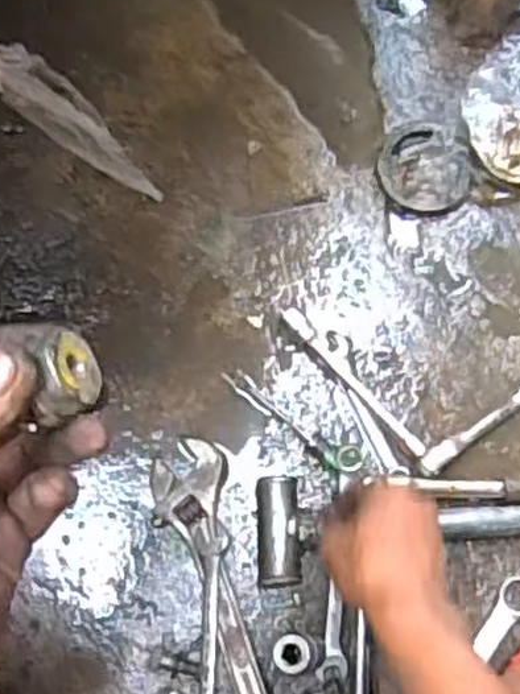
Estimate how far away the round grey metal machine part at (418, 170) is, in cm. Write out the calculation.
Edge pixels: (375, 170), (472, 170)
True size across the view ≈ 8.9 cm
Apparent size = 472 − 375 = 97 px
Focal length ≈ 880 px
Depth = focal length × true size / apparent size = 880 × 8.9 / 97 = 80.7 cm
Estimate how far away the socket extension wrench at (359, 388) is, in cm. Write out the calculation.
Edge pixels: (283, 310), (423, 458)
True size across the view ≈ 18.0 cm
Apparent size = √((423 − 283)² + (458 − 310)²) = 204 px
Depth = focal length × true size / apparent size = 880 × 18.0 / 204 = 77.6 cm
